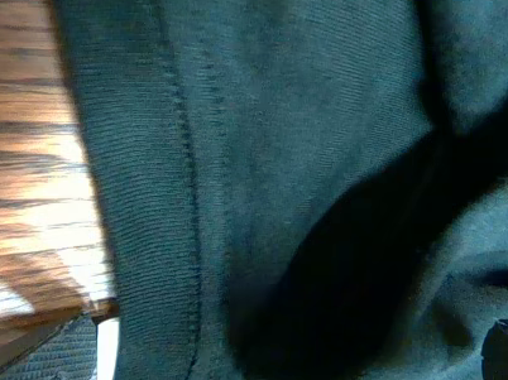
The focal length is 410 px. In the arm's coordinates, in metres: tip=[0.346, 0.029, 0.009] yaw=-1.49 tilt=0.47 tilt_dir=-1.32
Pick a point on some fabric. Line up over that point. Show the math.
Fabric: pixel (389, 142)
Where the gripper would land: (257, 289)
Gap right in the picture ≈ 0.038 m
Gap up in the picture ≈ 0.037 m
Picture right, in the arm's axes = (cos(yaw), sin(yaw)) = (cos(-1.49), sin(-1.49)) = (0.081, -0.997)
Picture up, in the arm's axes = (-sin(yaw), cos(yaw)) = (0.997, 0.081)
Move = gap right * picture right + gap up * picture up = 0.038 * (0.081, -0.997) + 0.037 * (0.997, 0.081) = (0.040, -0.035) m
Target = tip + move = (0.346, 0.029) + (0.040, -0.035) = (0.386, -0.006) m
Length of the move = sqrt(0.040^2 + (-0.035)^2) = 0.053 m
Lined up to begin with (within 0.02 m)? 0.053 >= 0.02, so no
